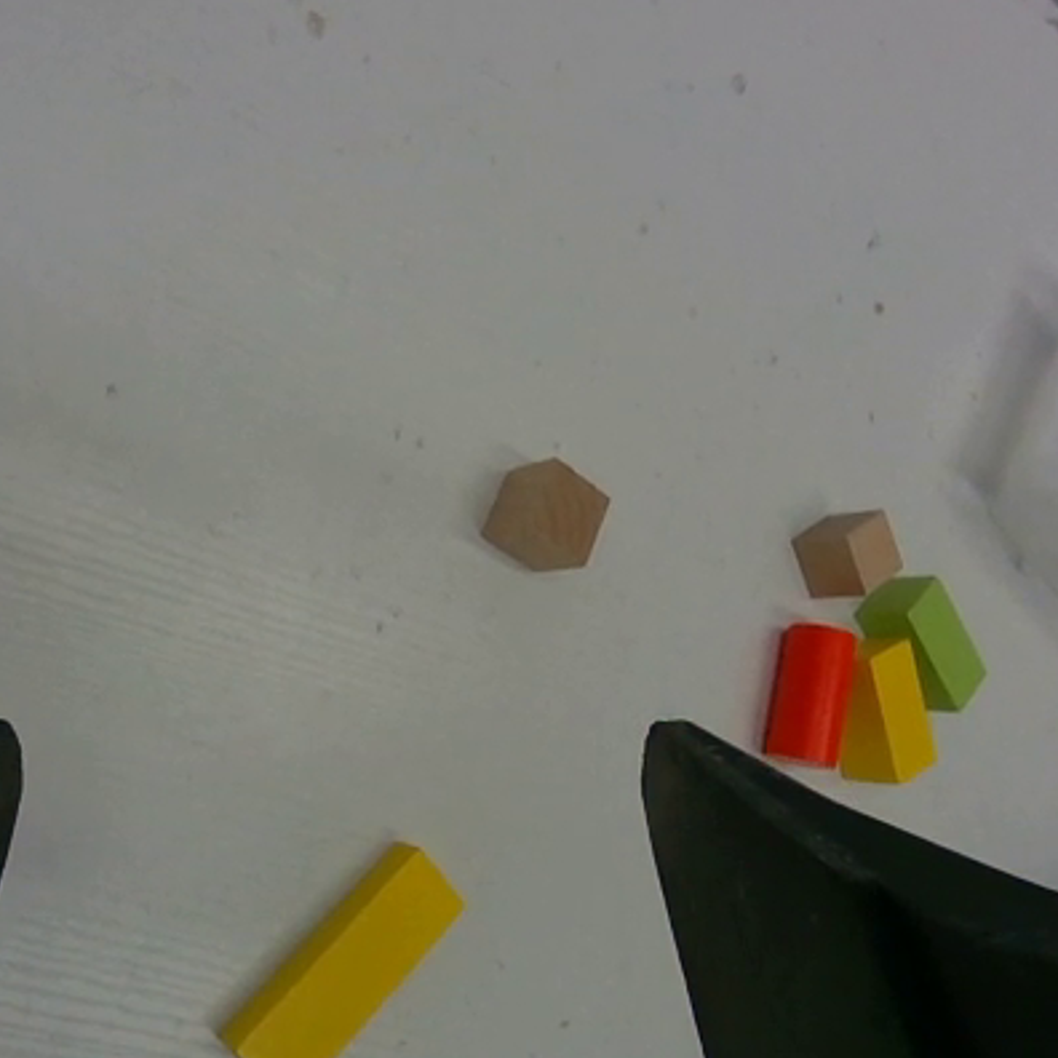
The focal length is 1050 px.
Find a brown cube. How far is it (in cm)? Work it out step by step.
Position in the image: (549, 511)
Edges: (497, 494), (595, 536)
Size in the image = sqrt((595 - 497)^2 + (536 - 494)^2) = 107 px
Real size ≈ 3.3 cm
Depth = focal length * real size / size in the image = 1050 * 3.3 / 107 = 32.4 cm
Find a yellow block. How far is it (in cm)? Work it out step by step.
Position in the image: (380, 931)
Edges: (307, 937), (383, 1004)
Size in the image = sqrt((383 - 307)^2 + (1004 - 937)^2) = 101 px
Real size ≈ 2.9 cm
Depth = focal length * real size / size in the image = 1050 * 2.9 / 101 = 30.1 cm
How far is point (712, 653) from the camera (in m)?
0.375
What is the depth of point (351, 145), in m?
0.312
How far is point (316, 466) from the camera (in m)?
0.302
